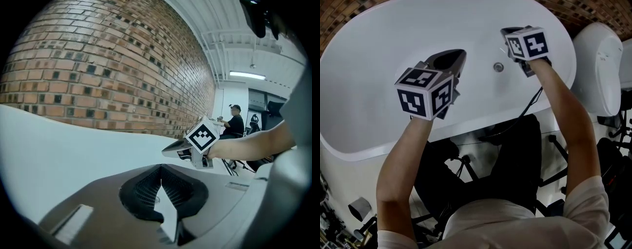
Input: Which is the more faraway one, the brick wall at x=106, y=73 or the spot at x=135, y=144? Reply in plain English.
Output: Farther: the spot at x=135, y=144
Input: Tell me the distance from the camera to the spot at x=113, y=92. Reply in plain English.
Output: That's 0.361 metres.
Input: What distance separates the spot at x=206, y=123 from the camera? Reply in plain English.
Output: Roughly 0.155 metres.
